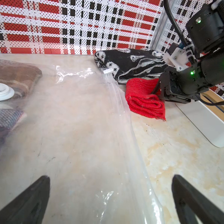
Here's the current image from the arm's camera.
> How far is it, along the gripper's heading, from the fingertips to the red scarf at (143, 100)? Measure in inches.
The red scarf at (143, 100) is 9.9 inches ahead.
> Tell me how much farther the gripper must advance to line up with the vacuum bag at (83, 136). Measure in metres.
0.153 metres or so.
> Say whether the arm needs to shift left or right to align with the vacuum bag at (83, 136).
Left, judging by the image.
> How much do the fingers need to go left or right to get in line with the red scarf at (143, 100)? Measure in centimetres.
9.4 centimetres right, approximately.
